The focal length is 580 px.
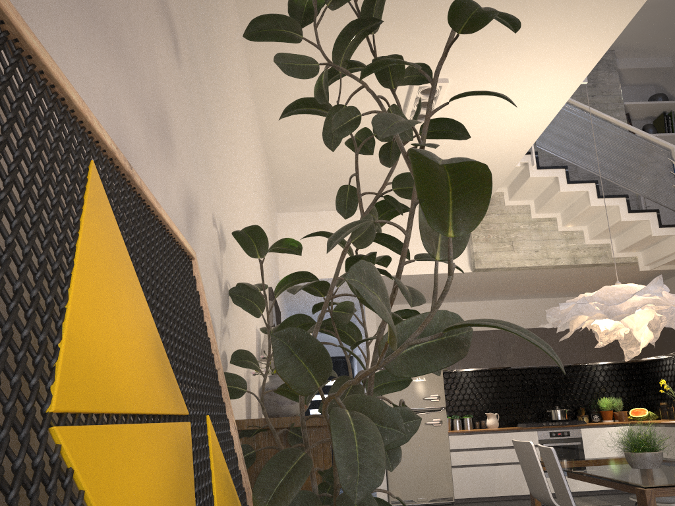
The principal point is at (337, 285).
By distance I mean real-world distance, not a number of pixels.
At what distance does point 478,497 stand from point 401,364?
7.10 metres

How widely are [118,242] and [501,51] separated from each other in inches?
151

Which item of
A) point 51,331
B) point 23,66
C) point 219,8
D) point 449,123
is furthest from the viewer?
point 219,8

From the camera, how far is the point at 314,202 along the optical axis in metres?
6.64

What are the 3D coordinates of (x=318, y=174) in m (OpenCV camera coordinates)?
(-0.19, -1.12, 5.87)

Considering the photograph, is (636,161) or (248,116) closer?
(248,116)

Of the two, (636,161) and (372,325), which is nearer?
(636,161)

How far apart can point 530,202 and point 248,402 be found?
483 cm

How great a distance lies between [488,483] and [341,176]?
442 centimetres

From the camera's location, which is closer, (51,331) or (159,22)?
(51,331)

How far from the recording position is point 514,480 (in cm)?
755

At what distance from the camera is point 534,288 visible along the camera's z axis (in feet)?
26.1

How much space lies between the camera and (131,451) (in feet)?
2.08

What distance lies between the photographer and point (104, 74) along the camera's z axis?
3.59 feet

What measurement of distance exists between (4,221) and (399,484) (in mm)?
7269

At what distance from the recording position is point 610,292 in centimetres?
390

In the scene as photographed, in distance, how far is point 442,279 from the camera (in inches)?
281

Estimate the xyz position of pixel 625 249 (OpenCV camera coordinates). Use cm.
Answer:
(325, -40, 658)

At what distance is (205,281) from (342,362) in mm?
9371

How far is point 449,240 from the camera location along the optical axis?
39.5 inches

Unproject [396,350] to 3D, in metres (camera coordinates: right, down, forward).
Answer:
(0.11, 0.12, 1.08)

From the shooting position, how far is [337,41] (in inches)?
79.5

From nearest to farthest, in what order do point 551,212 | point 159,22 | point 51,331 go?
point 51,331 < point 159,22 < point 551,212
